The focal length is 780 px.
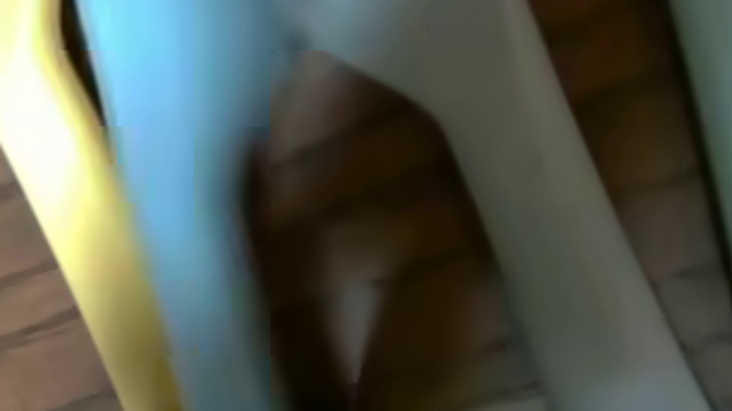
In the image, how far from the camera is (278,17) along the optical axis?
7.8cm

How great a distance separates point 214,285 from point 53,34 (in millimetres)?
33

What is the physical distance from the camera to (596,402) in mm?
92

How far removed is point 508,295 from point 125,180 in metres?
0.045

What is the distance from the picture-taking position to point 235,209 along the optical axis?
0.088 meters

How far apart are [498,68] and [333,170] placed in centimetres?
2.1

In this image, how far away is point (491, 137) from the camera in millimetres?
81

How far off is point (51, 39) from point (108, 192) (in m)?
0.018

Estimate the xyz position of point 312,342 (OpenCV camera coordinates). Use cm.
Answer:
(-0.7, 1.7, 9.6)

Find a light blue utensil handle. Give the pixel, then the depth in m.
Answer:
(163, 103), 0.080 m

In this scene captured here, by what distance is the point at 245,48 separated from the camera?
7.9 centimetres

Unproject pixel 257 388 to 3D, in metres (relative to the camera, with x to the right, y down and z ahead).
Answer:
(-0.013, 0.022, 0.092)

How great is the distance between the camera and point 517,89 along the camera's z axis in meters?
0.079

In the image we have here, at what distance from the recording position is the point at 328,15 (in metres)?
0.077

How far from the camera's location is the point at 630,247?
0.290 feet
